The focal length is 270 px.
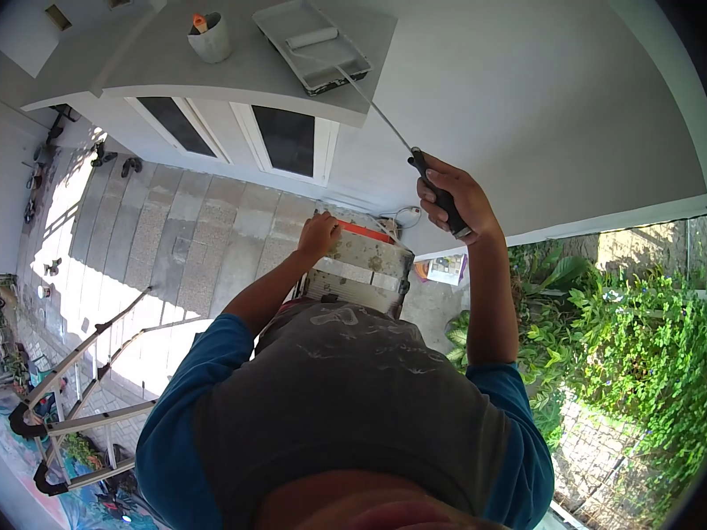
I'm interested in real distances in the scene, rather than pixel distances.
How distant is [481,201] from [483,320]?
196mm

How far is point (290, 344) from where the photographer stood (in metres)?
0.278

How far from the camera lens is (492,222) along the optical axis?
0.337 meters

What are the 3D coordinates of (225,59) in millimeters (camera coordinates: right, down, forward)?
(-292, -488, 452)

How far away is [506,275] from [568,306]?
7.431 feet

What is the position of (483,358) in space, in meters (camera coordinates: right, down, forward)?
(0.231, 0.164, 0.420)

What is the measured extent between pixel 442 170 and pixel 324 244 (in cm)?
37.4

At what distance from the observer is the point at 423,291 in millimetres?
2744

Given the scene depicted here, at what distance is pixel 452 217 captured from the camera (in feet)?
1.143

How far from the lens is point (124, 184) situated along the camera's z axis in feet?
7.306

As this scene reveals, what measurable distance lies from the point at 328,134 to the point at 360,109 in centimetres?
94.1

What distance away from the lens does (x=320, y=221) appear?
674 millimetres

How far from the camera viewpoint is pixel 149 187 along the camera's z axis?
232.7 cm

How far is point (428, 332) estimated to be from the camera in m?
2.710

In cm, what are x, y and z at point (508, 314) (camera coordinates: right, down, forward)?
(24.8, 7.9, 37.8)

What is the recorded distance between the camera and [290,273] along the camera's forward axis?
59.8 centimetres
